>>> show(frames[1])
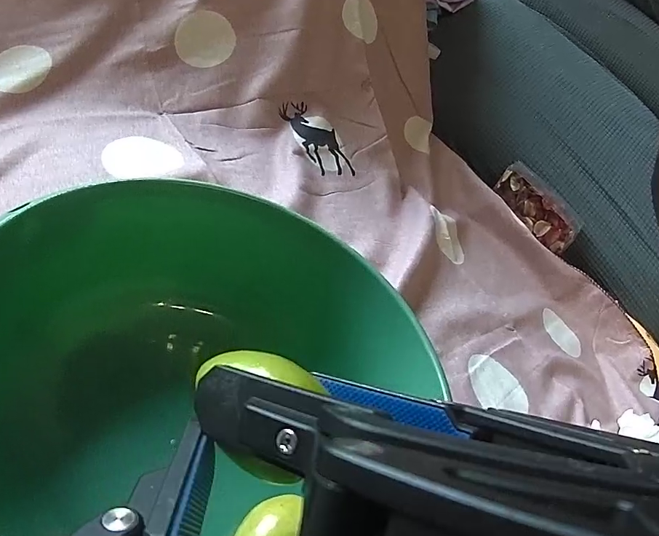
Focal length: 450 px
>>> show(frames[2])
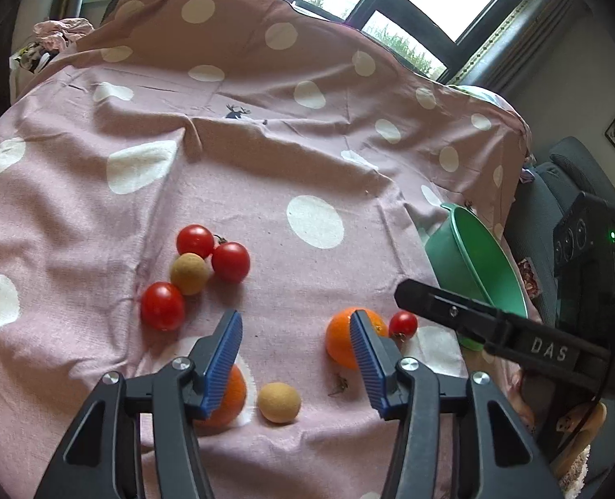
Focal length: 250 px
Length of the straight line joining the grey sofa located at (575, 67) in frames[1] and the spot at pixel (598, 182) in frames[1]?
22.0 cm

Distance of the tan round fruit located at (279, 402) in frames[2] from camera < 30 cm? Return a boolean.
true

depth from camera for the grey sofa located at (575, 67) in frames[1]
60.2 cm

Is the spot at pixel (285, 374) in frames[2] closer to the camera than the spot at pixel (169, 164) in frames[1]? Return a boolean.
true

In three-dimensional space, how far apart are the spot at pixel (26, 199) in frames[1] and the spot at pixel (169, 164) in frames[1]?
11.8 cm

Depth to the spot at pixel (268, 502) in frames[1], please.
16.1 cm

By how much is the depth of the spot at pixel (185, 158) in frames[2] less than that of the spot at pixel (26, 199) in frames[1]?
4.4 cm

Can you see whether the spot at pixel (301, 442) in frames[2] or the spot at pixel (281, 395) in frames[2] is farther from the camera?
the spot at pixel (281, 395) in frames[2]

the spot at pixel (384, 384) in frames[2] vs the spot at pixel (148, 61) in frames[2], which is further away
the spot at pixel (148, 61) in frames[2]

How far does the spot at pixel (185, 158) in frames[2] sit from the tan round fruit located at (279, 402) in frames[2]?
22.1 cm

